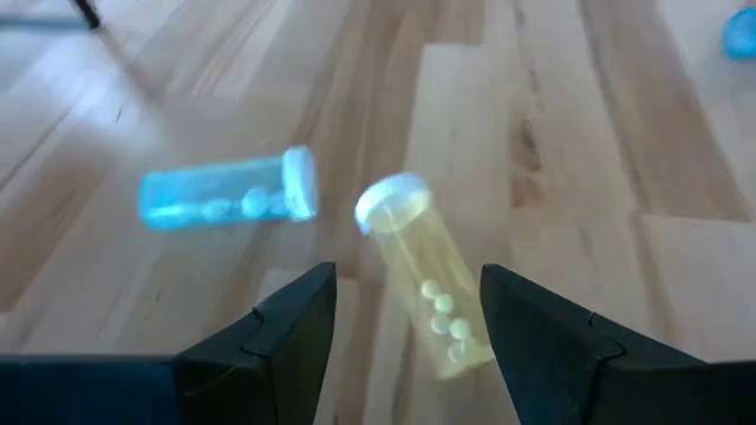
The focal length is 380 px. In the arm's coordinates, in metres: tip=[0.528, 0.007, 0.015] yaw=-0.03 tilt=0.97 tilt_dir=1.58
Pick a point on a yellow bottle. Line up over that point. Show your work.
Yellow bottle: at (428, 291)
Going straight down, the gripper lands at: (415, 313)
Error right in the picture ~ 0.005 m
Error up in the picture ~ 0.007 m
Picture right, in the arm's axes = (cos(yaw), sin(yaw)) = (cos(-0.03), sin(-0.03)) = (1.000, -0.030)
Picture up, in the arm's axes = (-sin(yaw), cos(yaw)) = (0.030, 1.000)
Move = error right * picture right + error up * picture up = 0.005 * (1.000, -0.030) + 0.007 * (0.030, 1.000) = (0.005, 0.007) m
New position = tip + move = (0.528, 0.007) + (0.005, 0.007) = (0.533, 0.014) m
Distance to move = sqrt(0.005**2 + 0.007**2) = 0.009 m
Lined up before moving (within 0.02 m)? 0.009 < 0.02, so yes
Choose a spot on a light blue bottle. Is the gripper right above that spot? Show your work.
Light blue bottle: at (227, 200)
Going straight down, the gripper lands at: (415, 313)
Error right in the picture ~ -0.069 m
Error up in the picture ~ 0.043 m
Picture right, in the arm's axes = (cos(yaw), sin(yaw)) = (cos(-0.03), sin(-0.03)) = (1.000, -0.030)
Picture up, in the arm's axes = (-sin(yaw), cos(yaw)) = (0.030, 1.000)
Move = error right * picture right + error up * picture up = -0.069 * (1.000, -0.030) + 0.043 * (0.030, 1.000) = (-0.068, 0.045) m
New position = tip + move = (0.528, 0.007) + (-0.068, 0.045) = (0.460, 0.052) m
Distance to move = sqrt((-0.068)**2 + 0.045**2) = 0.082 m
Lined up (within 0.02 m)? 0.082 >= 0.02, so no
